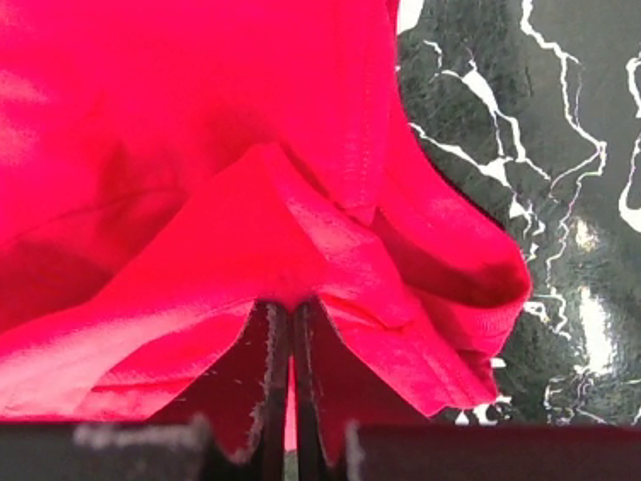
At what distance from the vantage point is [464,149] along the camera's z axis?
219mm

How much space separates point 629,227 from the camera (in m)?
0.248

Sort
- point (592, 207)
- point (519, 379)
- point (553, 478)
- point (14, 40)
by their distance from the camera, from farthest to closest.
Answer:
point (519, 379) → point (592, 207) → point (14, 40) → point (553, 478)

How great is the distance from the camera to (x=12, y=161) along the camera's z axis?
0.639 ft

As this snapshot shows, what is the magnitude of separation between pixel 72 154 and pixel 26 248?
1.58 inches

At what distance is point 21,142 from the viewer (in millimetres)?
191

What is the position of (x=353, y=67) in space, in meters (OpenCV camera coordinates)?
(0.008, -0.045, 0.172)

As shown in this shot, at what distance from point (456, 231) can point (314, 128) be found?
6.9cm

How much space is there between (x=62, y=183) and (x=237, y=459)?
0.583 ft

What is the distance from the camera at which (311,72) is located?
0.177m

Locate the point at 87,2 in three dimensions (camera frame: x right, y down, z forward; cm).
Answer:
(-5.8, -6.0, 16.3)

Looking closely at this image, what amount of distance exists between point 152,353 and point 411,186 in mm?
104

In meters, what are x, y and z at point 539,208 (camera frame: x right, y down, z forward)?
(0.077, -0.011, 0.238)

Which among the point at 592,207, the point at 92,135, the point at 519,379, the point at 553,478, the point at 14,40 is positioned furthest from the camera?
the point at 519,379

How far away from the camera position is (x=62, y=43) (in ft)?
0.564

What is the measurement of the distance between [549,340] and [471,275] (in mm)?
66

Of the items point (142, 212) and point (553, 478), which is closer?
point (553, 478)

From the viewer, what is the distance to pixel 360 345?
238 millimetres

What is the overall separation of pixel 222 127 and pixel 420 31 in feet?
0.208

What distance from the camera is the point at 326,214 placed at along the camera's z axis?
0.200 m

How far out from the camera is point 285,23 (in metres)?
0.166

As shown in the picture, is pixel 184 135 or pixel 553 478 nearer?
pixel 553 478

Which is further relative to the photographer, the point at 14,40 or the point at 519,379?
the point at 519,379
